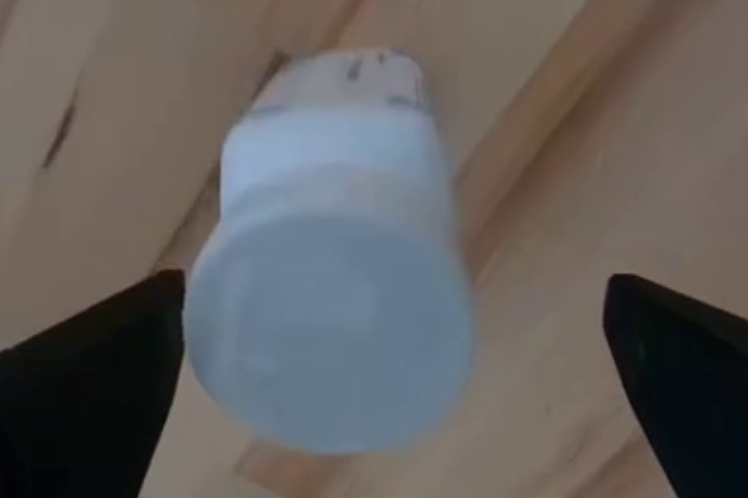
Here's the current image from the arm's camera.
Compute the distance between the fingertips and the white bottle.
Around 1.1 inches to the white bottle.
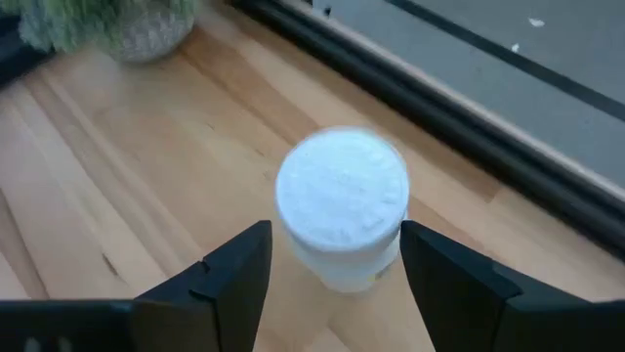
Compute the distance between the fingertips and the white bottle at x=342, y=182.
Around 0.7 inches to the white bottle.
